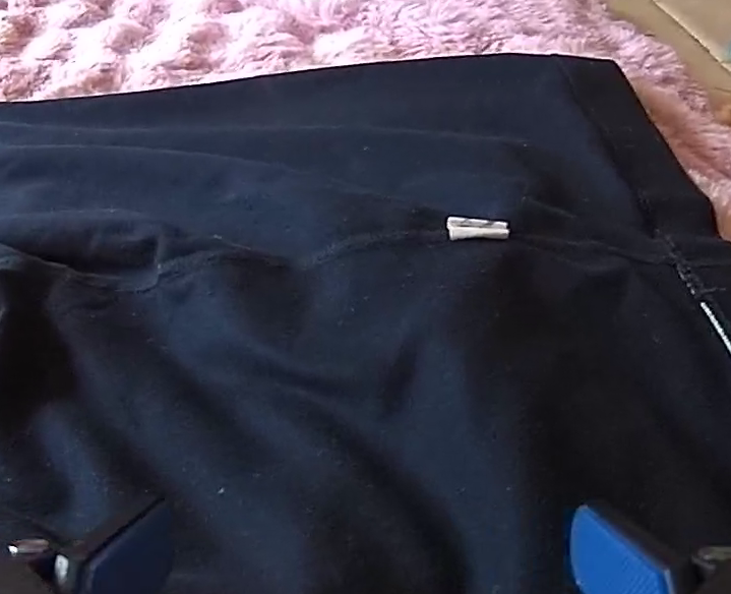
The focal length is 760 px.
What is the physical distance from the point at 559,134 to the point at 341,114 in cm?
10.4

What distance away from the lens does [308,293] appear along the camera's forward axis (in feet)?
0.81

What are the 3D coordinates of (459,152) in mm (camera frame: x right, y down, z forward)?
(39, -60, 311)

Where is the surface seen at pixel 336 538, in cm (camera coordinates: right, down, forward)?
(-0.7, 5.8, 17.8)

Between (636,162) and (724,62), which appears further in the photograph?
(724,62)

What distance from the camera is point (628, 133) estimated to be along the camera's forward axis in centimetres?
32.8

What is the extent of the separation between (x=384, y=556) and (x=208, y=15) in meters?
0.50

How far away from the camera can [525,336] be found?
8.50 inches

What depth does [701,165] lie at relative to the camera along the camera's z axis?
13.63 inches

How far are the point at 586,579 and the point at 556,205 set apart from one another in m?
0.18

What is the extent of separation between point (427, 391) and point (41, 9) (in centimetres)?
60.4

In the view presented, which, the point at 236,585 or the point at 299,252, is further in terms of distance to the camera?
the point at 299,252

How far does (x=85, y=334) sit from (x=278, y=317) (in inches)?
2.68

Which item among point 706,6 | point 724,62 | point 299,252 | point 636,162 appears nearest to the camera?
point 299,252

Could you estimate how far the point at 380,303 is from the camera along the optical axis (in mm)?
234

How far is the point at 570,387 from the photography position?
20.3 cm

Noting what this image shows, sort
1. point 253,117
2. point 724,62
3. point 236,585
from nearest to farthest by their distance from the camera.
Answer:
point 236,585 < point 253,117 < point 724,62

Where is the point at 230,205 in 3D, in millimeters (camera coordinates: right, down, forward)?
(-52, -35, 288)

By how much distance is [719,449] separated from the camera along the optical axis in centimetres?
19.5

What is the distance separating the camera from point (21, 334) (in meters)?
0.24

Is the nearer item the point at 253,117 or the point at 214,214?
the point at 214,214

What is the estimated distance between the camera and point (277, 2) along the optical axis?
21.65 inches
